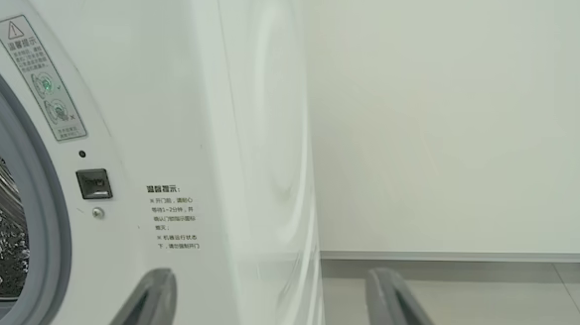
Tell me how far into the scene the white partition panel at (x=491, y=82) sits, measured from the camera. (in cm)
88.0 cm
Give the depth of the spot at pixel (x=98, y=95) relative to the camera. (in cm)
29.5 cm
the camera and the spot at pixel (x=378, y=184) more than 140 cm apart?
no
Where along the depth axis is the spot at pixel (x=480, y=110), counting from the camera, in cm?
89.4 cm
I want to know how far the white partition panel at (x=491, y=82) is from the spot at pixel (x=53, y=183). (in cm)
74.9 cm
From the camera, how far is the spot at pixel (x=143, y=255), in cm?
32.4 cm
